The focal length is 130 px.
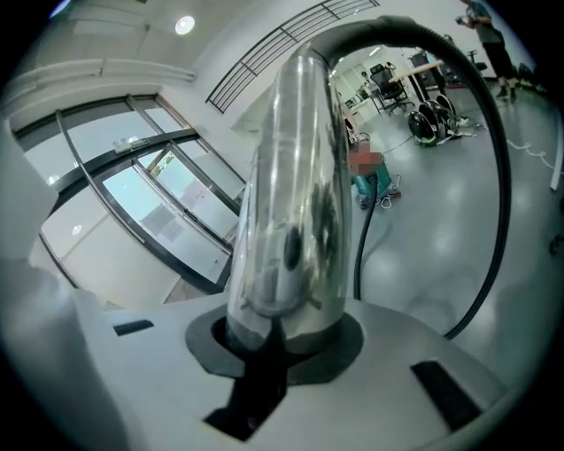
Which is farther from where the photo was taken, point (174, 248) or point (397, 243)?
point (174, 248)

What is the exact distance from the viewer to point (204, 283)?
1687 mm

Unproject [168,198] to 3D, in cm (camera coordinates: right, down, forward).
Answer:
(-178.5, -40.9, 169.8)

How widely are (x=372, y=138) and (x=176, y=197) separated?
11.951 feet

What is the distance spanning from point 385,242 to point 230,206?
8.829 ft

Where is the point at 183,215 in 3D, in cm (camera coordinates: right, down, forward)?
(-156.2, -14.7, 183.3)

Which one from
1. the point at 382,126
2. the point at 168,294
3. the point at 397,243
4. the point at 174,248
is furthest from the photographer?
the point at 382,126

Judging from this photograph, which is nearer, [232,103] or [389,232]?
[389,232]

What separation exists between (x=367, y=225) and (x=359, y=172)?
437mm

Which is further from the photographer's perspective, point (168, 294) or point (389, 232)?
point (168, 294)

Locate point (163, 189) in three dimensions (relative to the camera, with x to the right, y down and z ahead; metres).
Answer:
(-1.893, -0.570, 1.660)

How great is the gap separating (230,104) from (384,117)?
14.082 feet

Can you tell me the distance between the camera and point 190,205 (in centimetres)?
200.0

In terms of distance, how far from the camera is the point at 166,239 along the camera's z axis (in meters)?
1.492

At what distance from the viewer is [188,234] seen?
1.801 m

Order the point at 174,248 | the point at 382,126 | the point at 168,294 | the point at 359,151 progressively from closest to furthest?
the point at 359,151 → the point at 168,294 → the point at 174,248 → the point at 382,126

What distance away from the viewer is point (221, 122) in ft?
10.619

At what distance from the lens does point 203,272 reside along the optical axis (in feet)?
5.767

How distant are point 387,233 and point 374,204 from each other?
0.783 feet

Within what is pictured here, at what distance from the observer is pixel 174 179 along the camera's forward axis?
1.883 m

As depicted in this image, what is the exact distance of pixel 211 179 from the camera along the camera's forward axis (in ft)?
8.213

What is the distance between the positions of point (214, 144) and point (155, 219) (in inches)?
95.48

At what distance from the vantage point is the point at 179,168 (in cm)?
201.2
